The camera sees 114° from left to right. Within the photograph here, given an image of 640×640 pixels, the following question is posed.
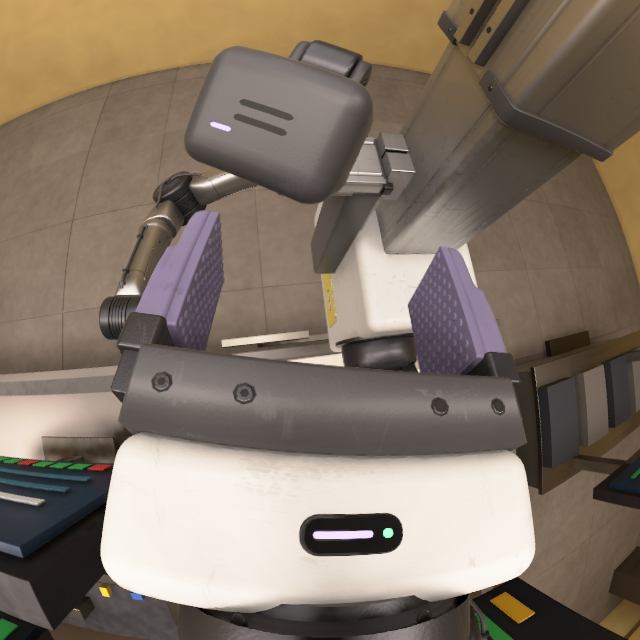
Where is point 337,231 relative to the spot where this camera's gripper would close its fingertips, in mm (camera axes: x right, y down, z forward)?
(18, -82, 243)

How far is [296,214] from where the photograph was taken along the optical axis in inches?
68.42

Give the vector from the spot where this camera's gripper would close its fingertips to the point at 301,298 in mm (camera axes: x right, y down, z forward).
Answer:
(-98, -87, 1517)

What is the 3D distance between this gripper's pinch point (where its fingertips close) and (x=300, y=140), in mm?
60

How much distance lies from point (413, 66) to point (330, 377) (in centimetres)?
324.9

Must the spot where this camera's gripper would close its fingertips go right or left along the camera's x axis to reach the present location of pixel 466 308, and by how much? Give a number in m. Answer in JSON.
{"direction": "right", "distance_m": 0.047}

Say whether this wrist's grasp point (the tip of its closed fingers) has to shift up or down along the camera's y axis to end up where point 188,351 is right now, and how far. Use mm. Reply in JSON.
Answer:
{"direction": "down", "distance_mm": 31}

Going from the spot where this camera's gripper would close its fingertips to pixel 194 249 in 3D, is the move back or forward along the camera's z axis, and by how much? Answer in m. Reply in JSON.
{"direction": "back", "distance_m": 0.034}

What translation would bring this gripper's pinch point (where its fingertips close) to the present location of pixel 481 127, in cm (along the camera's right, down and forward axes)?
(11.4, -11.5, 5.2)

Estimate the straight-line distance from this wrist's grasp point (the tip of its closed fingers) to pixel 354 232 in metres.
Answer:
0.267

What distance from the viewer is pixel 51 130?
1607mm

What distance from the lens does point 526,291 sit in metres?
1.903

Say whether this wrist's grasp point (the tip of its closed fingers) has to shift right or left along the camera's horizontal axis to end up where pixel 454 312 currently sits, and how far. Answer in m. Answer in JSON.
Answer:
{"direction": "right", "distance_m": 0.044}

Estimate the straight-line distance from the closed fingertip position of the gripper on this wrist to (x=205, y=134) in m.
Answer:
0.092

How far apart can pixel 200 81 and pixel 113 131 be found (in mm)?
761

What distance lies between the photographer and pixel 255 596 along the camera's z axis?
0.039 metres

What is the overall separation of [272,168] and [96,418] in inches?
35.84

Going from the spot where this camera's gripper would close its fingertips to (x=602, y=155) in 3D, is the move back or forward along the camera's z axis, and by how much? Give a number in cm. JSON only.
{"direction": "forward", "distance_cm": 3.2}

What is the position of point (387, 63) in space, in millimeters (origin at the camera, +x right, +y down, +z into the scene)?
(598, -2271, 2158)

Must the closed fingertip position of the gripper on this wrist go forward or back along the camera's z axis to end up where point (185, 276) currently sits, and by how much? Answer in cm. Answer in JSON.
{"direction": "back", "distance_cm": 4.2}
